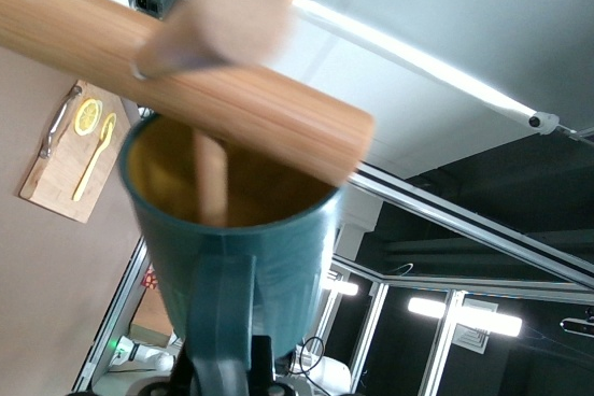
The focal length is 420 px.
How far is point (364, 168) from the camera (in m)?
0.797
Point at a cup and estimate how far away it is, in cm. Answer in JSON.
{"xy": [241, 281], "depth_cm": 11.2}
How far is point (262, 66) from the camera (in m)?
0.117
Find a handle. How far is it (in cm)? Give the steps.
Pixel: (220, 314)
Opposite edges: (187, 335), (250, 338)
Size in the image = √((250 - 187)² + (338 - 335)²) = 63 px
True size ≈ 1.7 cm
Distance = focal length × true size / size in the image = 420 × 1.7 / 63 = 11.3 cm
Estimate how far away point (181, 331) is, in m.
0.168
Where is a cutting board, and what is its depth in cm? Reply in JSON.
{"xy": [54, 177], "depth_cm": 63.6}
